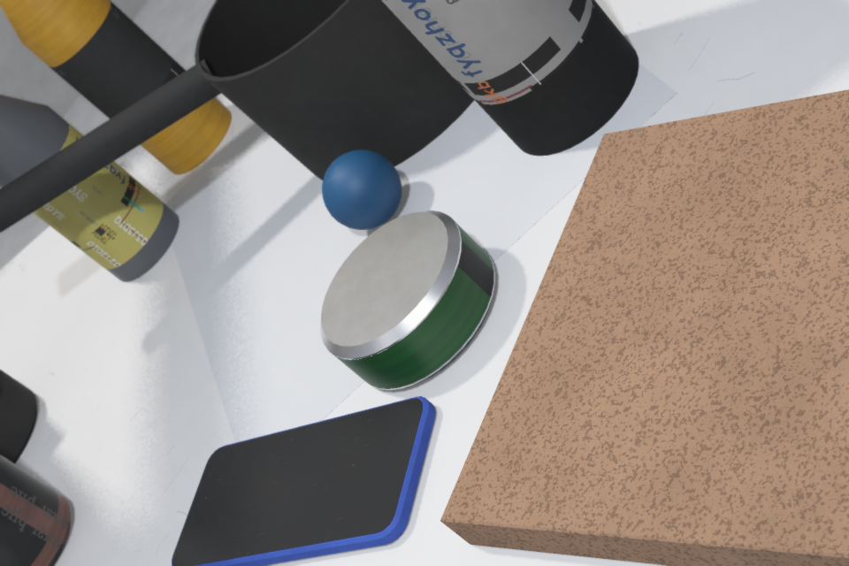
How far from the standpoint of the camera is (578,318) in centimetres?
55.5

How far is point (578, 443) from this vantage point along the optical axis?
1.680 feet

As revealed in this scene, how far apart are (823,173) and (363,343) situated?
21.7 cm

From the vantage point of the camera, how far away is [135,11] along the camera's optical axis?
12.759 feet

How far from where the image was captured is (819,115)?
535mm

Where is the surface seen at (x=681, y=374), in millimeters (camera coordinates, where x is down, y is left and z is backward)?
(33, -94, -499)

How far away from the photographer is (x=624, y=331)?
533 mm

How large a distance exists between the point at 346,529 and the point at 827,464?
0.759ft

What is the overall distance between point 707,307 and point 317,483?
0.685ft

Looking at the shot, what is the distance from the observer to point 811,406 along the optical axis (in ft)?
1.483

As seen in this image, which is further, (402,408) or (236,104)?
(236,104)

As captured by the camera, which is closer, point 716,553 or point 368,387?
point 716,553

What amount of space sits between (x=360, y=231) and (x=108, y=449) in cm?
19.6

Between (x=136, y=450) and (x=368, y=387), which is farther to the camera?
(x=136, y=450)

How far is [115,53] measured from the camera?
35.33 inches

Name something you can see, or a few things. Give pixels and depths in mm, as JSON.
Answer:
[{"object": "phone", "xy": [309, 489], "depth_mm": 626}, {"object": "can", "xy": [408, 300], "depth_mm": 617}]

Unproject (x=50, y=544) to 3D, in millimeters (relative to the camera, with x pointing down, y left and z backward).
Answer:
(142, 203, -743)

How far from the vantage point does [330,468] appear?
626mm
